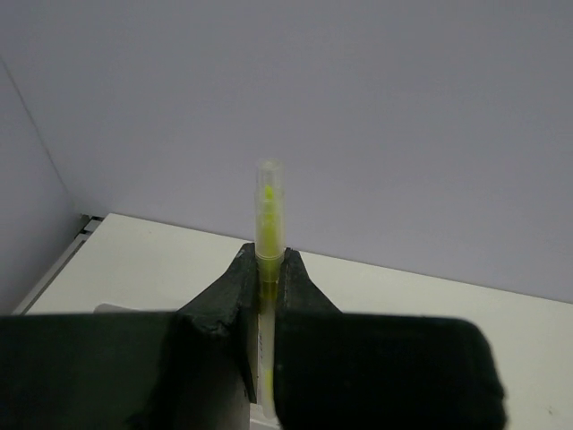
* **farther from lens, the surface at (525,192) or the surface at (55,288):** the surface at (55,288)
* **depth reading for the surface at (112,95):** 38.2 cm
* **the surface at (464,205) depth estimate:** 38.4 cm
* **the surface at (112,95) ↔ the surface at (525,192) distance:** 44.9 cm
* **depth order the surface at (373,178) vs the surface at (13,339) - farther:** the surface at (373,178)
